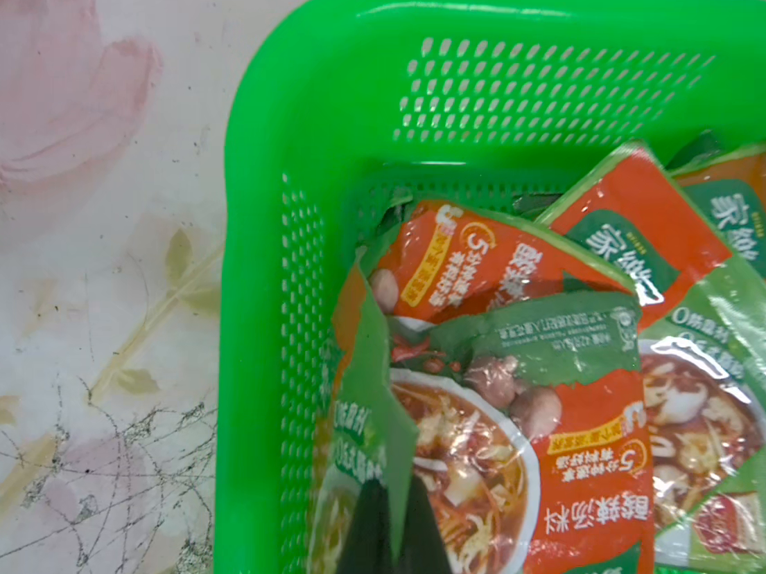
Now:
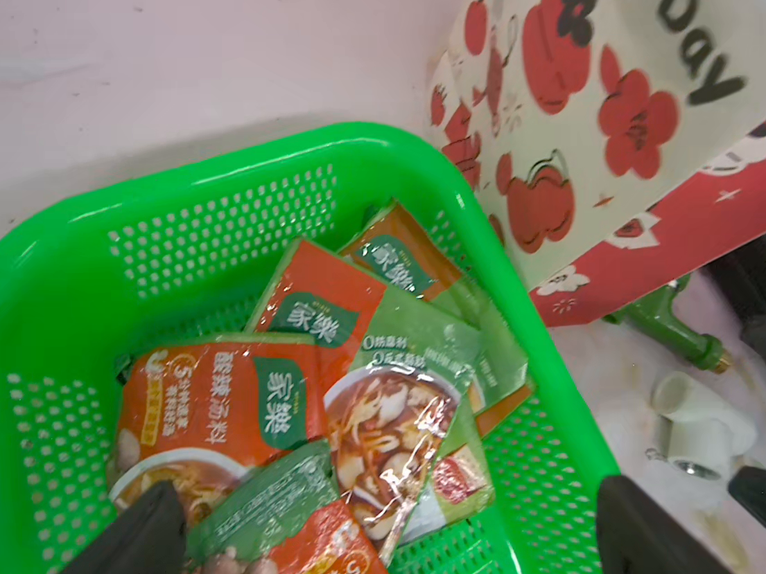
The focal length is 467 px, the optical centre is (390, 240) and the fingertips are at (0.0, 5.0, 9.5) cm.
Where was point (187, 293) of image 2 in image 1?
[433, 155]
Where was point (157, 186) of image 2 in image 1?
out of view
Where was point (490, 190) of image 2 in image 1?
out of view
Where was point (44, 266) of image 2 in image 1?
[350, 51]
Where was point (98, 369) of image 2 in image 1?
[329, 200]
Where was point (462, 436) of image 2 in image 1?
[752, 481]
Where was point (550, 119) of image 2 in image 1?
out of view
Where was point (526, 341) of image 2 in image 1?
out of view
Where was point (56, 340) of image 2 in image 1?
[315, 149]
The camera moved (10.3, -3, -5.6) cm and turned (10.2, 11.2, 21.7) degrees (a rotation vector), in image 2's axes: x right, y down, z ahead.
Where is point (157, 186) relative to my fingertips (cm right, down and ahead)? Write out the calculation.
Match in image 1: out of view, so can't triangulate
Depth ~ 24.3 cm
Right of the camera ~ -12.1 cm
Down from the camera ~ -2.6 cm
Offset = (right, down, depth) - fingertips = (-12.1, -2.6, 24.3) - (0.0, 5.0, 9.5) = (-12.1, -7.6, 14.8) cm
Between the fingers? no
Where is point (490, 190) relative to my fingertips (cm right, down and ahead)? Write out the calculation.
Match in image 1: out of view, so can't triangulate
Depth ~ 29.7 cm
Right of the camera ~ 6.4 cm
Down from the camera ~ -3.0 cm
Offset = (right, down, depth) - fingertips = (6.4, -3.0, 29.7) - (0.0, 5.0, 9.5) = (6.4, -8.0, 20.2) cm
Between the fingers? no
